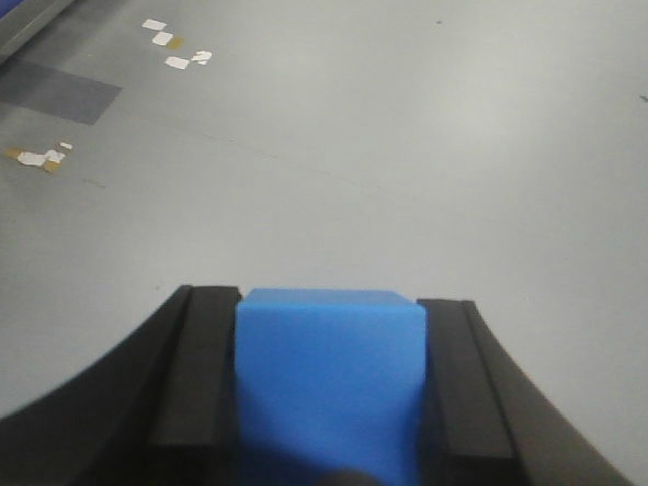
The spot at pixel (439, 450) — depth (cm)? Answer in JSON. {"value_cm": 7.7}
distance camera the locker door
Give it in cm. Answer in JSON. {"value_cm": null}
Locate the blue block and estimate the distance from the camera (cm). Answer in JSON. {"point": [330, 394], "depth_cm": 9.3}
